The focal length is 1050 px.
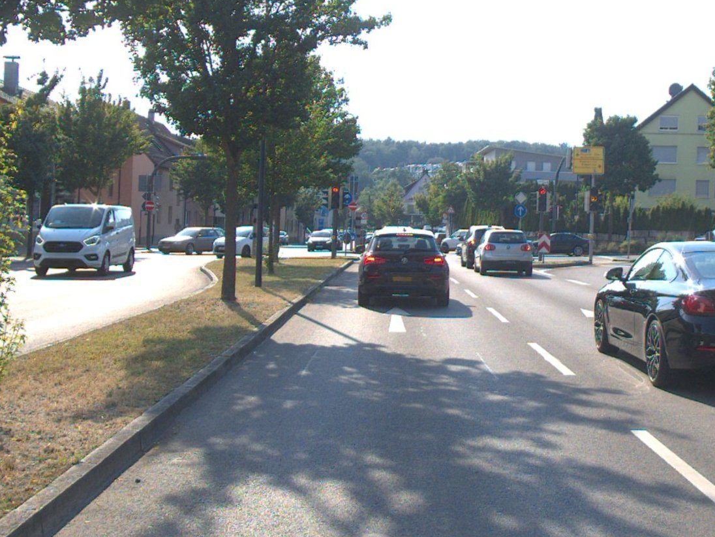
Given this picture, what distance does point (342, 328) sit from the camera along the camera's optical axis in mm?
15631

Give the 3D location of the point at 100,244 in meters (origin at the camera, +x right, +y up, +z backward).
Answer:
(-7.28, 0.67, -30.46)

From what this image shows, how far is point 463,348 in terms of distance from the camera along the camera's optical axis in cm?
1336

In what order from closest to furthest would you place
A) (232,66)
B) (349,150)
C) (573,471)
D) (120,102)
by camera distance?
(573,471) < (232,66) < (349,150) < (120,102)

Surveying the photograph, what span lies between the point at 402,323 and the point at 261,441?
9185 millimetres

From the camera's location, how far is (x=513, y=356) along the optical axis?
12355 millimetres

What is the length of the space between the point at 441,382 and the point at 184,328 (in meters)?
4.78

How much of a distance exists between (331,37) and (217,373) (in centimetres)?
863

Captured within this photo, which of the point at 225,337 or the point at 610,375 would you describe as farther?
the point at 225,337

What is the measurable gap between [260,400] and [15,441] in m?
2.80

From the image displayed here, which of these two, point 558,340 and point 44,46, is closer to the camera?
point 44,46

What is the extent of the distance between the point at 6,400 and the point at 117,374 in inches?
63.1

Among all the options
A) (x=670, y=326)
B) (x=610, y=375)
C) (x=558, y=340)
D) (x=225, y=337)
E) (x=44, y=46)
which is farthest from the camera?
(x=558, y=340)

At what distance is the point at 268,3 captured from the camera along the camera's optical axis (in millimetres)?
17757

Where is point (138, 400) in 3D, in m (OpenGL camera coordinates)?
(-1.71, -0.98, -8.42)

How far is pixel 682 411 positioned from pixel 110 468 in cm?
481

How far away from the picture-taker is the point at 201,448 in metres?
7.41

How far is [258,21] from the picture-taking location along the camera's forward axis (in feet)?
53.9

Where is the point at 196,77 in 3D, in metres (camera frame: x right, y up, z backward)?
(-2.58, 2.91, -16.93)

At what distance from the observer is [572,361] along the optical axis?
12.0 meters

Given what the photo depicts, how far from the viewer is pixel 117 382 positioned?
9.47 m

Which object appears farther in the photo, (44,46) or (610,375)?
(610,375)

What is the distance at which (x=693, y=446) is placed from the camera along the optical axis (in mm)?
7375
